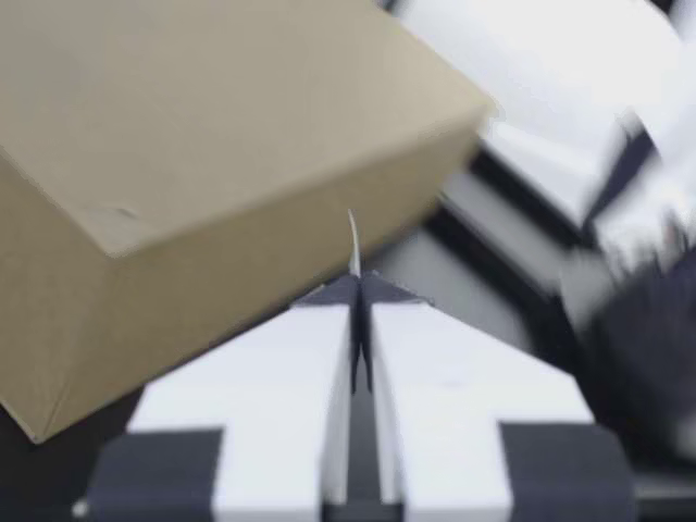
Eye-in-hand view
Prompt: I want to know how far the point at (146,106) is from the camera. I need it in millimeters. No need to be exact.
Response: Approximately 316 millimeters

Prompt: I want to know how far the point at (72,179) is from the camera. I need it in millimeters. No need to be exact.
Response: Approximately 256 millimeters

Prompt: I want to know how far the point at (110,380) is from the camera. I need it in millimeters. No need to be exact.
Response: Approximately 320 millimeters

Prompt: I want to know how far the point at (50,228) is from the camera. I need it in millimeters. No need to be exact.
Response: Approximately 251 millimeters

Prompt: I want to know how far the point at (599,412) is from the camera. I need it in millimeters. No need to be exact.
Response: Approximately 547 millimeters

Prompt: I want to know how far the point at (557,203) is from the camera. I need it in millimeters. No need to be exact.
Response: Approximately 763 millimeters

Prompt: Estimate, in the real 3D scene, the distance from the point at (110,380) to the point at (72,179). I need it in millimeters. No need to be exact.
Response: Approximately 107 millimeters

